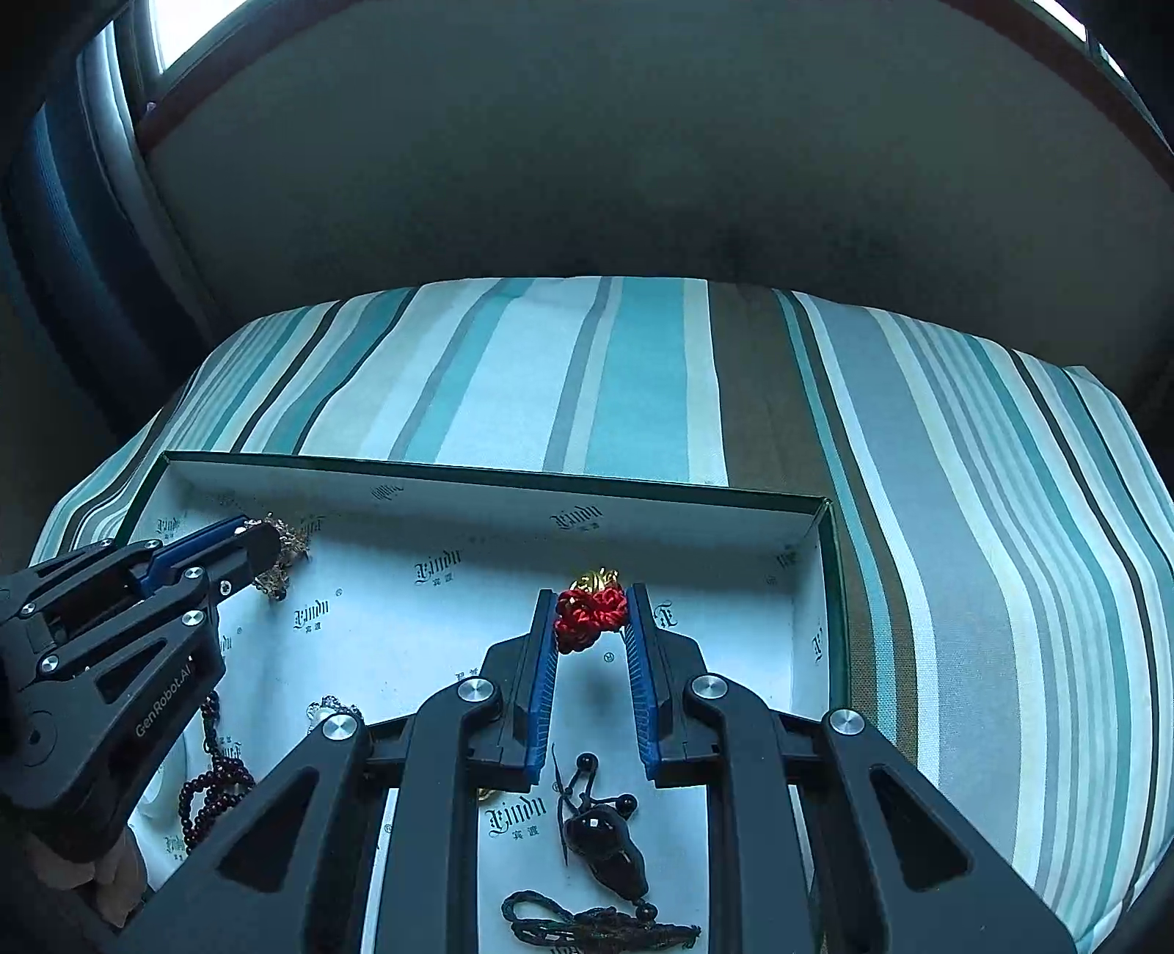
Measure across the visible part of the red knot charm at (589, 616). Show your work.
Physical size ≈ 1.6 cm
Edges: (574, 581), (598, 638)
Apparent size = √((598 - 574)² + (638 - 581)²) = 62 px
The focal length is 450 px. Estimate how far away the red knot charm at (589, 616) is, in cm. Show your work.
Distance from the camera = focal length × physical size / apparent size = 450 × 1.6 / 62 = 11.6 cm
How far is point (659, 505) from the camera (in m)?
0.132
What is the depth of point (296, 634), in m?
0.144
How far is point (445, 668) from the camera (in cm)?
13.5
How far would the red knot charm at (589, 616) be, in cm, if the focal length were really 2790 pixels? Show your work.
Distance from the camera = focal length × physical size / apparent size = 2790 × 1.6 / 62 = 72.0 cm
